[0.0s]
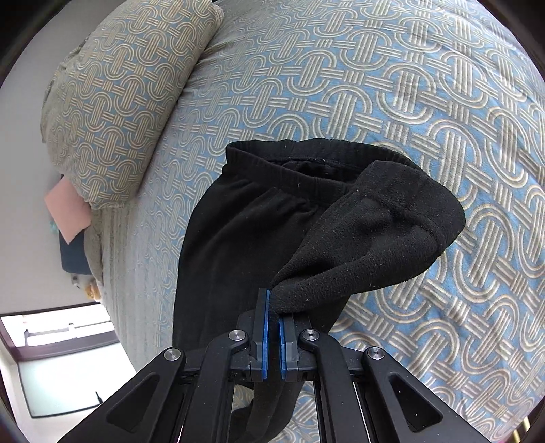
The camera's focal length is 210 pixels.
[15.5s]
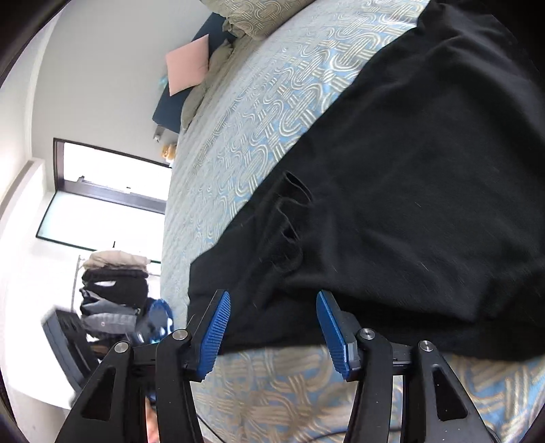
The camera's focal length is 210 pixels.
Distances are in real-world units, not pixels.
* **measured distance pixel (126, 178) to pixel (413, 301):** 3012 mm
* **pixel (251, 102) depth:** 433 mm
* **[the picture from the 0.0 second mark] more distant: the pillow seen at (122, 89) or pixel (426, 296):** the pillow seen at (122, 89)
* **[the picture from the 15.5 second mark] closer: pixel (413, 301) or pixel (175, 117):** pixel (413, 301)
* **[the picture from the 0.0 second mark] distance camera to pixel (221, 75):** 312 mm
